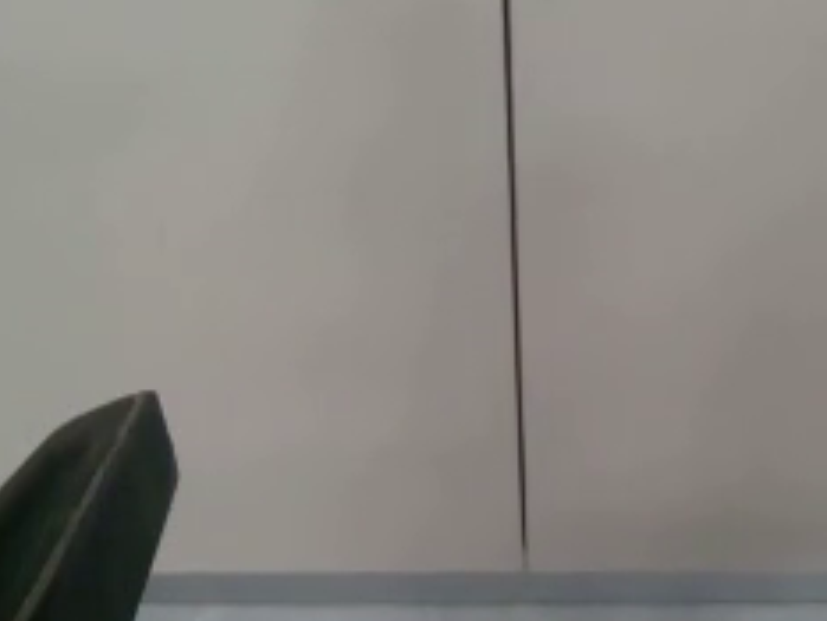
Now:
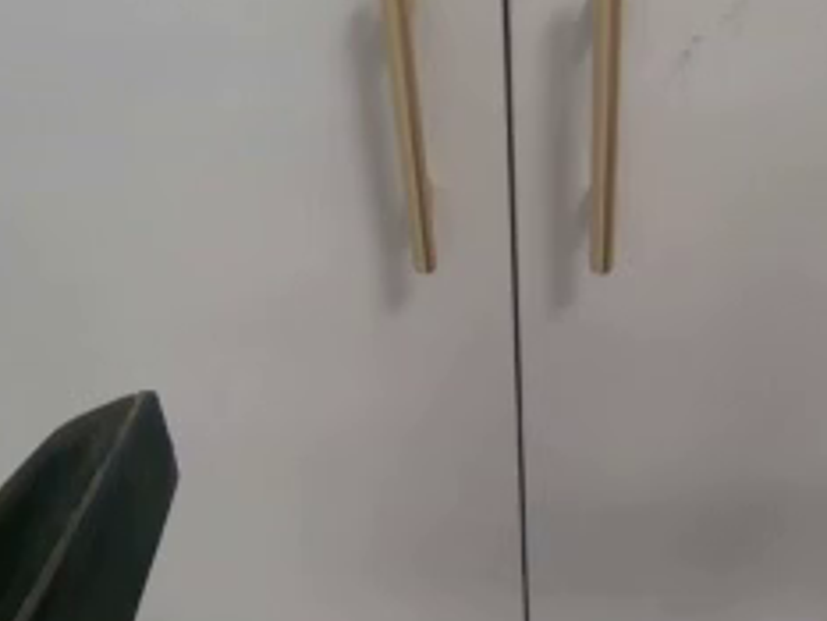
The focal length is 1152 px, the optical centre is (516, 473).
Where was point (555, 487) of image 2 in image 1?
[554, 249]
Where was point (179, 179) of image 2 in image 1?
out of view
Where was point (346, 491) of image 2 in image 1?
[297, 256]
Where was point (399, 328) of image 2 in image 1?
out of view
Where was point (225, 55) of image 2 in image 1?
out of view
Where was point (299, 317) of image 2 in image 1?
out of view
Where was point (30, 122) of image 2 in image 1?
out of view
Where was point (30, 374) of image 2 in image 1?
out of view
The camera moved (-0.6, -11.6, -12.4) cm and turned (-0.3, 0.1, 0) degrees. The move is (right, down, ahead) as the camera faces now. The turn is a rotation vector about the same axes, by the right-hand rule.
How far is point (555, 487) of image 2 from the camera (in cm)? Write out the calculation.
Match in image 1: (554, 249)
Lens distortion: small
With the camera's turn undone = (554, 249) rotated by (0.3, -0.1, 0) degrees = (552, 243)
Shift in y = 243 - 487 = -244 px
Pixels from centre = 243 - 473 = -230 px
Depth = (focal length * move down - pixels from centre * move ahead) / shift = (1152 * (-11.6) - (-230) * (-12.4)) / (-244) = (-13363.2 - 2852) / (-244) = -16215.2 / (-244) = 66.5 cm
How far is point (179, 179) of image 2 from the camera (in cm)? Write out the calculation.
Match in image 1: out of view, so can't triangulate
Depth: about 50.2 cm
